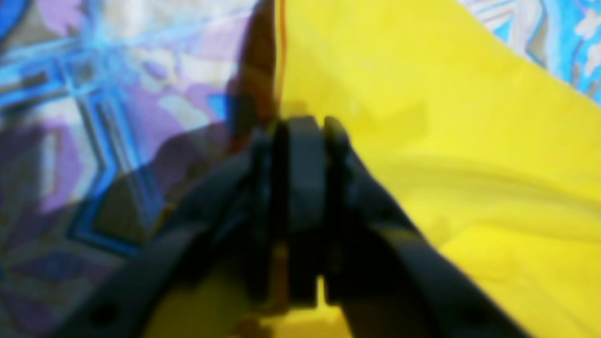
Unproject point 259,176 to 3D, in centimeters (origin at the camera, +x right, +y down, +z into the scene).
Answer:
(-0.9, 0.2, 9.6)

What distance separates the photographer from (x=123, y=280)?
7.2 cm

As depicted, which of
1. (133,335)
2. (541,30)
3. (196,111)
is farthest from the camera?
(541,30)

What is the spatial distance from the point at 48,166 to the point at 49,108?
0.58 inches

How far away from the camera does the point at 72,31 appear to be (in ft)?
0.375

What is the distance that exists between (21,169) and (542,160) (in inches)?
7.36

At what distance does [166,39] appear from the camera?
0.125m

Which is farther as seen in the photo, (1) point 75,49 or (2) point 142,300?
(1) point 75,49

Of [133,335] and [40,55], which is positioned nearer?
[133,335]

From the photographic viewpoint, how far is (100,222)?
0.118 meters

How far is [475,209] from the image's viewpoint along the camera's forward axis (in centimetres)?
16.6

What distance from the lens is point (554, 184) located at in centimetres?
19.1

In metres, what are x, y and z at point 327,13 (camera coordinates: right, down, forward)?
(0.008, -0.048, 0.136)

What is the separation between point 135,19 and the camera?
4.75 inches

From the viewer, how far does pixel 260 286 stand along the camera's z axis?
0.321 feet

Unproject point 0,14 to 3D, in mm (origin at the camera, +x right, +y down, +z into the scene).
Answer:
(-73, -38, 108)

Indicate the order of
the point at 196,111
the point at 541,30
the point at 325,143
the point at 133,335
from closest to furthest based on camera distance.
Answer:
the point at 133,335
the point at 325,143
the point at 196,111
the point at 541,30

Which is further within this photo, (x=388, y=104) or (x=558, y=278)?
(x=558, y=278)

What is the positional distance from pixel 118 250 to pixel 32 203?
2.4 centimetres

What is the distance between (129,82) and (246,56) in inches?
1.36

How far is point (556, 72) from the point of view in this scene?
7.55 inches

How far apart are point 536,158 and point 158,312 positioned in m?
0.170
